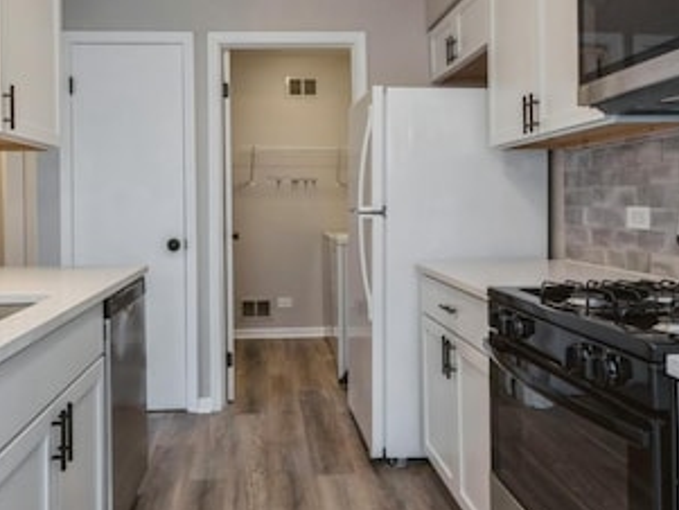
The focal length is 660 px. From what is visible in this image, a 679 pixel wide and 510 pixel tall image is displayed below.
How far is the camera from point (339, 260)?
14.5ft

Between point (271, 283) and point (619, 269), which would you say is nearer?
point (619, 269)

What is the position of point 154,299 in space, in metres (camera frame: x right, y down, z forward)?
(-1.01, 0.23, 3.57)

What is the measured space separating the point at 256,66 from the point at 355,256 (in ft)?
9.07

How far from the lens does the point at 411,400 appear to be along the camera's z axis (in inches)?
115

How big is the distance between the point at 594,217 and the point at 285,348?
309cm

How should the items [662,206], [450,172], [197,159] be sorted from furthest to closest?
[197,159] → [450,172] → [662,206]

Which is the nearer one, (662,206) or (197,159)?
(662,206)

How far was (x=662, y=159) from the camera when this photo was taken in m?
2.10

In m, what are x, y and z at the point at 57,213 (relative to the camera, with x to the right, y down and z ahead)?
(-1.52, -0.23, 3.45)

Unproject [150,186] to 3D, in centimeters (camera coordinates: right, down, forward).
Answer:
(-103, -38, 351)

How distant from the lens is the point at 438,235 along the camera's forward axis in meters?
2.84

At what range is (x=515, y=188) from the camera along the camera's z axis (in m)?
2.85

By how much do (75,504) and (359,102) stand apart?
2.05 m

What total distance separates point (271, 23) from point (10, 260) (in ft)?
6.15

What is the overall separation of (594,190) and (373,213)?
861 millimetres

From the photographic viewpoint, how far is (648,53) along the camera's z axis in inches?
59.6

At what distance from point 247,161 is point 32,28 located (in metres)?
3.24

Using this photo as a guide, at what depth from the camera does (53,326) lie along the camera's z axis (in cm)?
145

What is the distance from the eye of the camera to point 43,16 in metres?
2.36

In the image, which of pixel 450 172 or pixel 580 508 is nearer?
pixel 580 508

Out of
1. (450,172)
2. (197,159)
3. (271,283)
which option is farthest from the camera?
(271,283)

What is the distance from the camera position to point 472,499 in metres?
2.24
